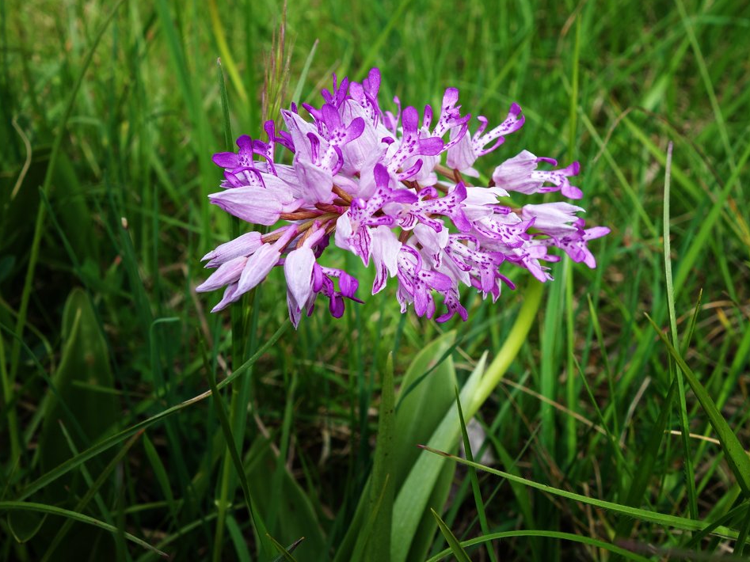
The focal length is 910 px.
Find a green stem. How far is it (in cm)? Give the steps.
Pixel: (508, 347)
Opposite edges: (469, 418), (542, 282)
Span in pixels = √((542 - 469)² + (418 - 282)²) = 154 px
Physical span ≈ 2.8 cm
Depth = focal length × physical span / span in pixels = 910 × 2.8 / 154 = 16.5 cm
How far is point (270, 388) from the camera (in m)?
0.217
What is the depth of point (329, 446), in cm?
20.9
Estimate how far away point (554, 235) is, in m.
0.159
